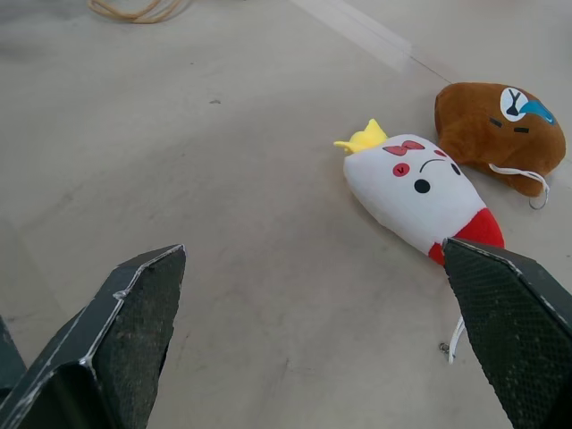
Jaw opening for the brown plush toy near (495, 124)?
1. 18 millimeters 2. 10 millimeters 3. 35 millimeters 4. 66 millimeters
4
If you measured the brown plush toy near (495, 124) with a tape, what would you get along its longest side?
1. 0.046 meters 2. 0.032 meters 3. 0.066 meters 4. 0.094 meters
4
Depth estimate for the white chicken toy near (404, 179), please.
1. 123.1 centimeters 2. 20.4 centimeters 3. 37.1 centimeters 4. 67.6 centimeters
2
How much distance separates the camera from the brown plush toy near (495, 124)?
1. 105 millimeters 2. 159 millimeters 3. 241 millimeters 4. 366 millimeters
3
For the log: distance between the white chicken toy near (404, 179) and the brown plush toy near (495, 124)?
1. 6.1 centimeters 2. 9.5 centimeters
2
